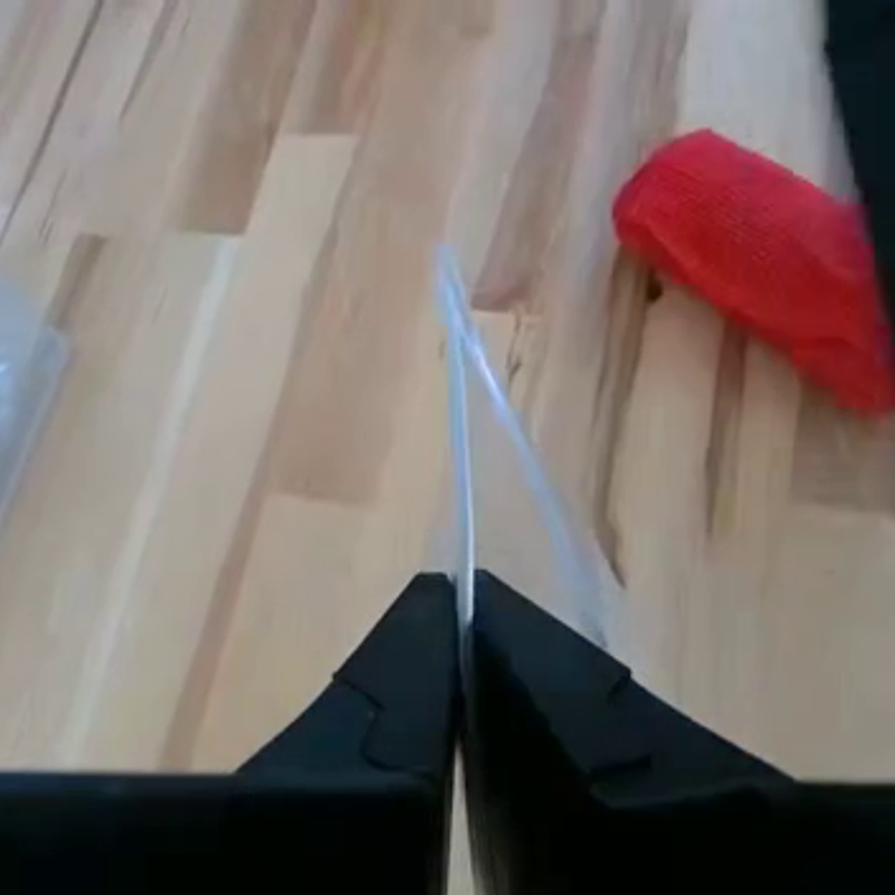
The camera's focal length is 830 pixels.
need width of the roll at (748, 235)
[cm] It's about 5.3 cm across.
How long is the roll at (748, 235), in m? Maybe 0.096 m.
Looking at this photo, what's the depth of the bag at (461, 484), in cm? About 28.6 cm from the camera.
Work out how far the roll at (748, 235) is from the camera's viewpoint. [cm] The depth is 25.6 cm.
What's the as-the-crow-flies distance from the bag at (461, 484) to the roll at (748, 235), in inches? That's roughly 4.8 in.
